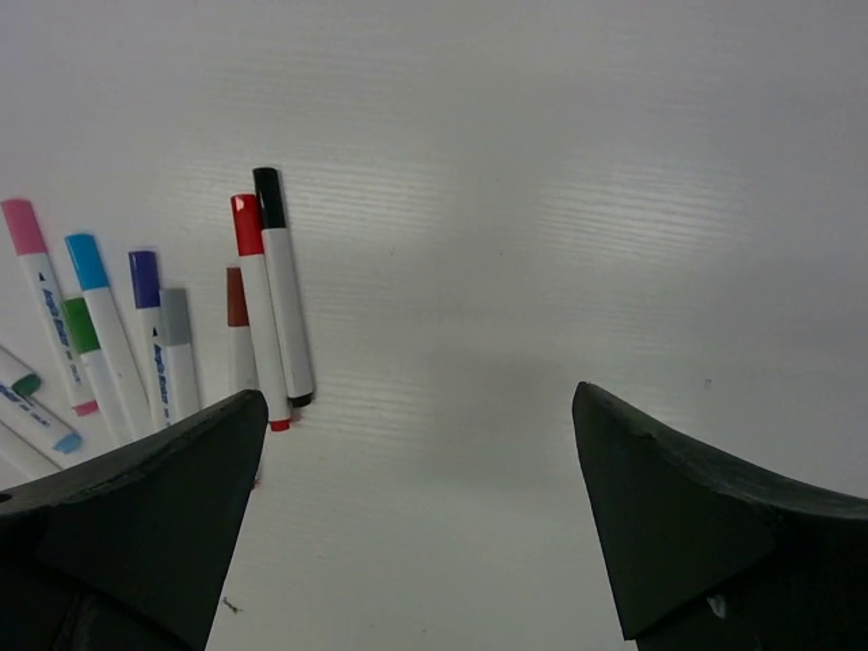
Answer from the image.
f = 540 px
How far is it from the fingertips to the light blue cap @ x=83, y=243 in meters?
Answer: Measured at the fingertips, my distance to the light blue cap @ x=83, y=243 is 0.241 meters.
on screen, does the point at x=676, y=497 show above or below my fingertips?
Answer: In the image, the point at x=676, y=497 is below the fingertips.
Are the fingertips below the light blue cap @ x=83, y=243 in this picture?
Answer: Yes.
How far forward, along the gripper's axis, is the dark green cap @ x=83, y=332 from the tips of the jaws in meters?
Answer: In the gripper's forward direction, the gap from the tips to the dark green cap @ x=83, y=332 measures 0.106 meters.
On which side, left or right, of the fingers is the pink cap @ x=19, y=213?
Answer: To grasp the pink cap @ x=19, y=213, the jaws have to slide left.
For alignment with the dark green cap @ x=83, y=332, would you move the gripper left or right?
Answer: The side of the gripper that the dark green cap @ x=83, y=332 is on is the left.
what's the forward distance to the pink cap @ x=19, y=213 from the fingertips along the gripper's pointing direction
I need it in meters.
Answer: Measured along the approach axis, the fingertips are short of the pink cap @ x=19, y=213 by 0.154 meters.
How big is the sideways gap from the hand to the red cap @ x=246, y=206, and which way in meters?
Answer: The left/right displacement of the red cap @ x=246, y=206 relative to the tool tip is 0.091 meters left.
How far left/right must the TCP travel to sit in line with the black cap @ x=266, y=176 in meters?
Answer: Compared with the fingertips, the black cap @ x=266, y=176 sits off to the side by 0.080 meters left.
